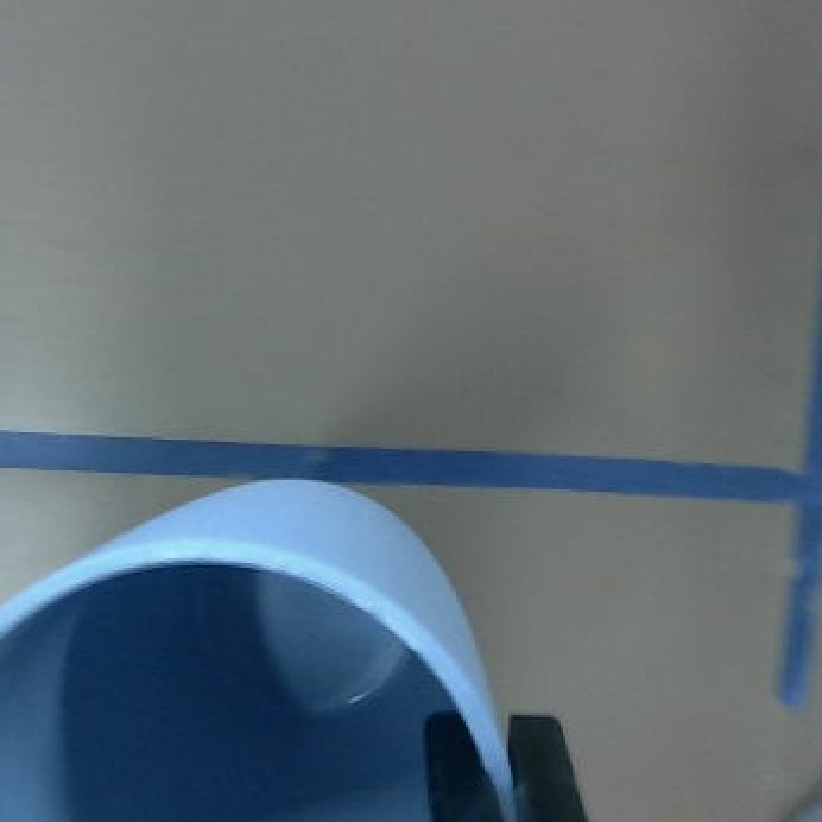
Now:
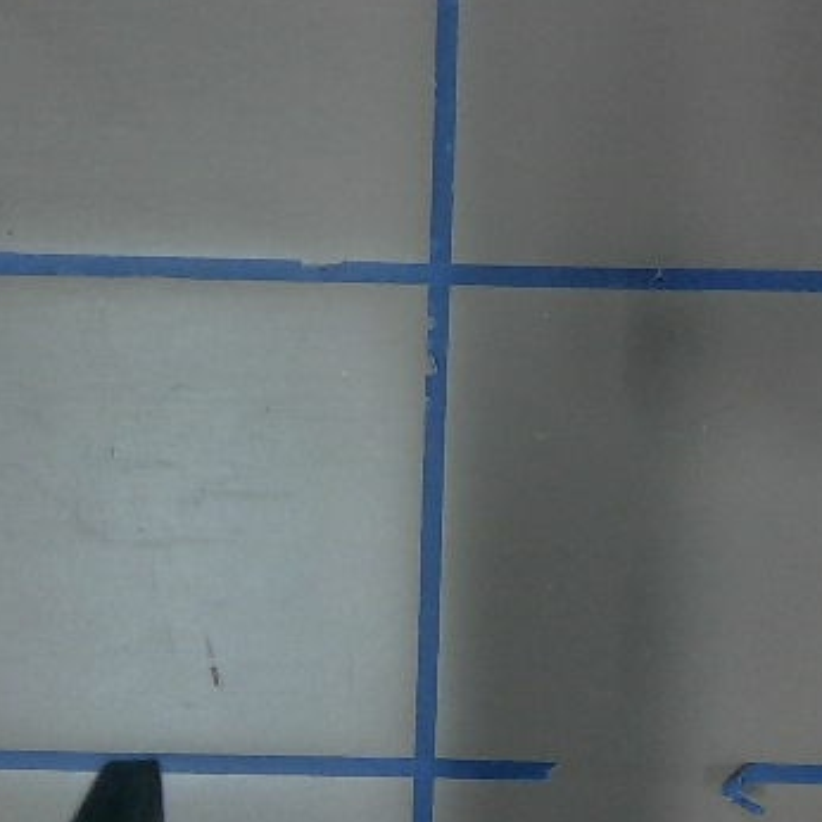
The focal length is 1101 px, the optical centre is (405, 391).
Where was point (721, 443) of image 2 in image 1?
hidden
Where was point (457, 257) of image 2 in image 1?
out of view
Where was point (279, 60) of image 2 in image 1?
out of view
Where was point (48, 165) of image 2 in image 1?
out of view
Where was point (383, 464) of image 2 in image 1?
out of view
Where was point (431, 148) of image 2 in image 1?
out of view
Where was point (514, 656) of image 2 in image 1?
out of view
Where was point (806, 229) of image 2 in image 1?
[562, 396]
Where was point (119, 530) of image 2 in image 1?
out of view
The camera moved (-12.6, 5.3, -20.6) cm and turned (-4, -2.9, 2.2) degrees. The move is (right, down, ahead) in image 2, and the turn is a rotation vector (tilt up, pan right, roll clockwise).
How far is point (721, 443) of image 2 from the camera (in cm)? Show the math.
In image 1: hidden, so can't triangulate
Depth ≈ 51.8 cm
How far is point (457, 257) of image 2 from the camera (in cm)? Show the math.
In image 1: out of view, so can't triangulate
Depth ≈ 50.6 cm
